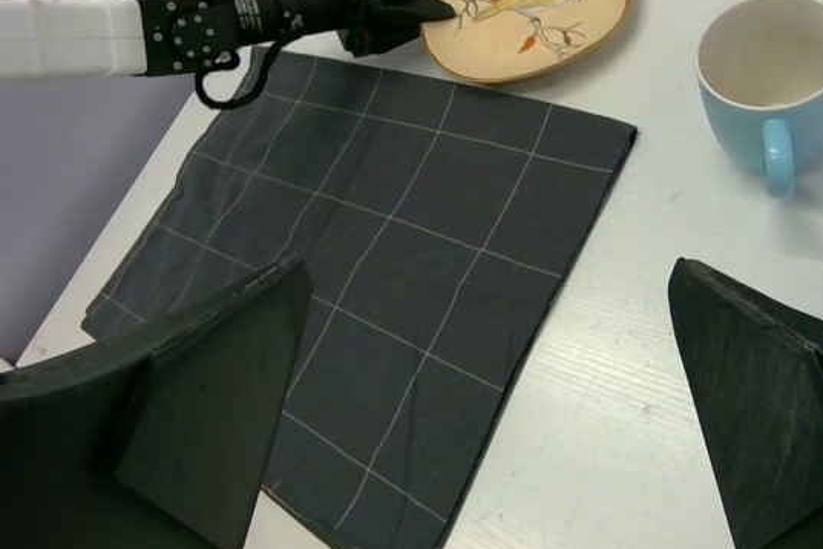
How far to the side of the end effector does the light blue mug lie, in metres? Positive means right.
+0.181
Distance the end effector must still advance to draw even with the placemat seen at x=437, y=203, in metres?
0.240
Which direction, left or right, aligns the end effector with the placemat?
left
